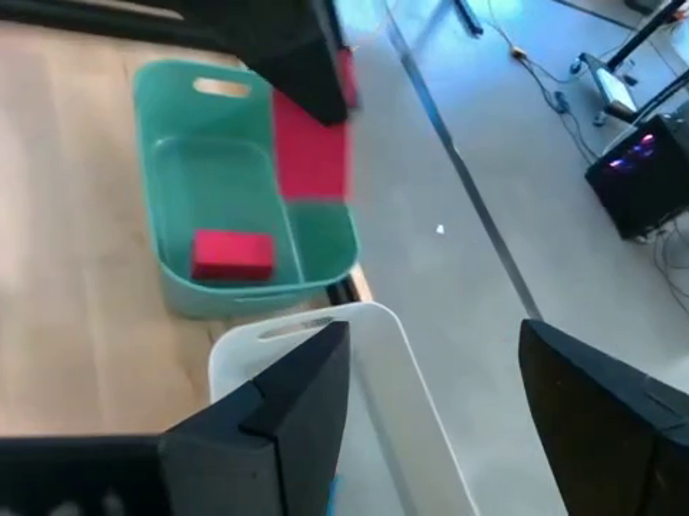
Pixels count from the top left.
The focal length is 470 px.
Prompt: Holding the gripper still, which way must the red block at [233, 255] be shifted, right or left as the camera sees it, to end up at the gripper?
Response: right

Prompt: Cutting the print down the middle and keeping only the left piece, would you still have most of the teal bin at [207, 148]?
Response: yes

